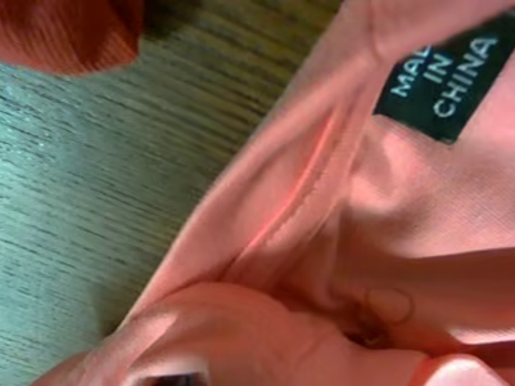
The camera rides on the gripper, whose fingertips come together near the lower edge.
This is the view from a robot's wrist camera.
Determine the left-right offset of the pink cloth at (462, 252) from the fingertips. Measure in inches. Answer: Right: 1.4 in.
